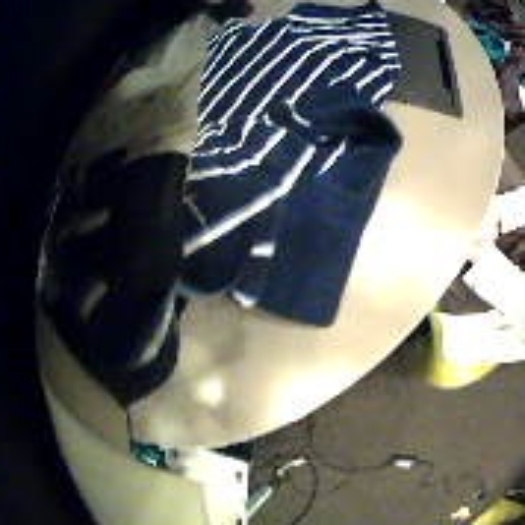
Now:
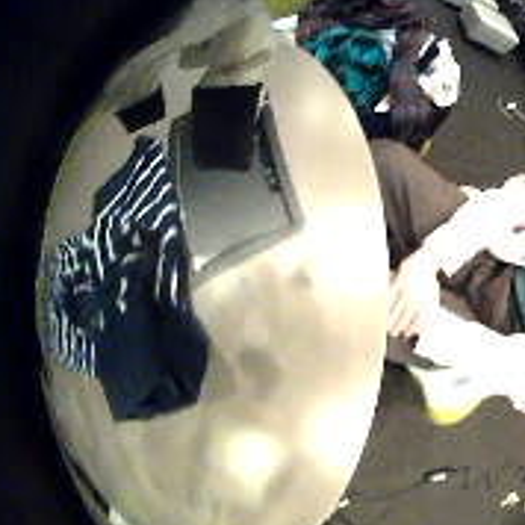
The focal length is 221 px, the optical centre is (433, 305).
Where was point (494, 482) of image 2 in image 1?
[452, 488]
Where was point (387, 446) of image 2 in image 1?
[366, 413]
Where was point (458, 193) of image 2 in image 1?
[522, 178]
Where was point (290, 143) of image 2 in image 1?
[460, 72]
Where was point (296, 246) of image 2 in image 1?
[454, 123]
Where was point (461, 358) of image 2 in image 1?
[506, 292]
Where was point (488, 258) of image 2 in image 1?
out of view
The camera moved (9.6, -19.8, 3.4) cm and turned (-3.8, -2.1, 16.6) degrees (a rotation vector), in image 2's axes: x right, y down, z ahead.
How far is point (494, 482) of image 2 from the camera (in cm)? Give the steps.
Same point in image 1: (452, 488)
Lens distortion: too large to triangulate
Depth by eye ≈ 141.7 cm
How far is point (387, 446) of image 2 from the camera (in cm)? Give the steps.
Same point in image 1: (366, 413)
Lens distortion: too large to triangulate
Depth by eye ≈ 101.7 cm
